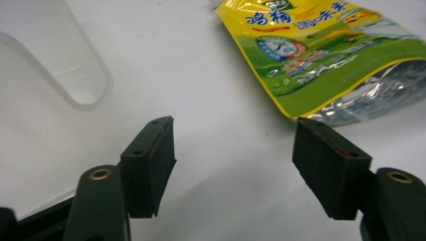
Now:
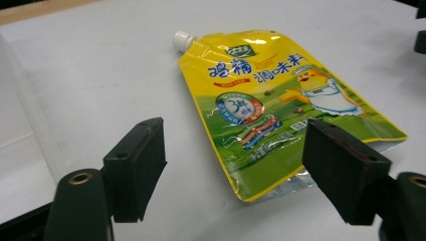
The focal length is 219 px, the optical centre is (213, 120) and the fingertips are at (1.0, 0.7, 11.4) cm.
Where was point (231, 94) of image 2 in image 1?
[271, 37]
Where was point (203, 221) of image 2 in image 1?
[245, 147]
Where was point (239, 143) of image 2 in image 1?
[284, 72]
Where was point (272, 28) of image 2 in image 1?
out of view
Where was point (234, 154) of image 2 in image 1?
[279, 82]
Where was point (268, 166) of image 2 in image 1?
[319, 87]
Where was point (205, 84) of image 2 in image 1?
[244, 28]
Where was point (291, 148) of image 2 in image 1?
[345, 67]
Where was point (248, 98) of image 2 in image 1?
[289, 41]
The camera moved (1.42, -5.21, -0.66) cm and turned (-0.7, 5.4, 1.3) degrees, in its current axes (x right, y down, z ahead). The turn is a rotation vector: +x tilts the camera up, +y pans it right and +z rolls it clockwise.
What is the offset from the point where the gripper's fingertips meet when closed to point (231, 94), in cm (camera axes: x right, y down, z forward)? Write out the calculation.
In image 1: (271, 37)
Lens distortion: small
Without the rotation = (271, 37) rotated by (0.7, -5.4, -1.3) degrees = (248, 35)
Shift in y = 35 - 94 = -59 px
Pixels from centre = 35 - 120 = -85 px
Depth = (focal length * move down - pixels from centre * move ahead) / shift = (219 * (-5.21) - (-85) * (-0.66)) / (-59) = (-1140.99 - 56.1) / (-59) = -1197.09 / (-59) = 20.3 cm
Right of the camera = (x - centre x) * depth / focal length = (231 - 213) * 20.3 / 219 = 1.7 cm
Down from the camera = (y - centre y) * depth / focal length = (94 - 120) * 20.3 / 219 = -2.4 cm
Offset = (right, down, depth) - fingertips = (1.7, -2.4, 20.3) - (1.0, 0.7, 11.4) = (0.7, -3.1, 8.9) cm
Would closing now pinch that exact spot? no
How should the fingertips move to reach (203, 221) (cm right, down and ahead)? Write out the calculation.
In image 1: (245, 147)
Lens distortion: small
Without the rotation = (245, 147) rotated by (0.7, -5.4, -1.3) degrees = (225, 144)
Shift in y = 144 - 221 = -77 px
Pixels from centre = 144 - 120 = 24 px
Depth = (focal length * move down - pixels from centre * move ahead) / shift = (219 * (-5.21) - 24 * (-0.66)) / (-77) = (-1140.99 - (-15.84)) / (-77) = -1125.15 / (-77) = 14.6 cm
Right of the camera = (x - centre x) * depth / focal length = (203 - 213) * 14.6 / 219 = -0.7 cm
Down from the camera = (y - centre y) * depth / focal length = (221 - 120) * 14.6 / 219 = 6.7 cm
Offset = (right, down, depth) - fingertips = (-0.7, 6.7, 14.6) - (1.0, 0.7, 11.4) = (-1.7, 6.0, 3.2) cm
Would closing now pinch that exact spot? no
